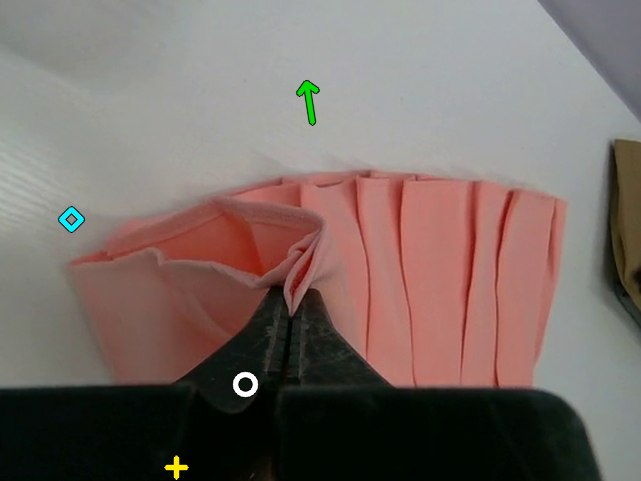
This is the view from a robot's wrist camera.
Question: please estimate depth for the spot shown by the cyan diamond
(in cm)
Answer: 28.3 centimetres

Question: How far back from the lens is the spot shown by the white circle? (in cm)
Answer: 7.6 centimetres

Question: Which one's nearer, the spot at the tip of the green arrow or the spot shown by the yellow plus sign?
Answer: The spot shown by the yellow plus sign

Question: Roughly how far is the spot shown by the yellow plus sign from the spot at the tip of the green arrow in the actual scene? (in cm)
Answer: 36.2 centimetres

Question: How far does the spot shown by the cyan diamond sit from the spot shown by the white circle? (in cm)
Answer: 24.9 centimetres

